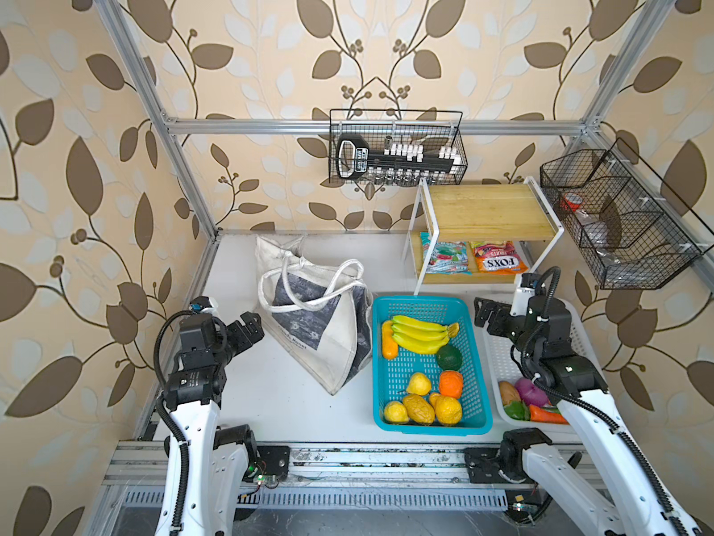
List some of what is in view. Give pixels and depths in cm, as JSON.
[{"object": "green banana bunch", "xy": [413, 334], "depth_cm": 91.6}, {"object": "orange tangerine", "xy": [451, 383], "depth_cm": 81.8}, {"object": "green avocado", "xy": [449, 357], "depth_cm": 85.4}, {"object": "yellow round lemon", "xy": [448, 409], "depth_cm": 77.5}, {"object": "red green candy bag", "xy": [448, 257], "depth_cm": 90.5}, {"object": "yellow bumpy lemon", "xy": [417, 407], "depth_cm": 79.1}]
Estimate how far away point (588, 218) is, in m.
0.834
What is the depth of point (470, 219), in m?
0.798
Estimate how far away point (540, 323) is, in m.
0.547
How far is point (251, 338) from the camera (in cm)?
70.1
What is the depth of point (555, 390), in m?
0.504
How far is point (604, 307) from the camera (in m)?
0.897
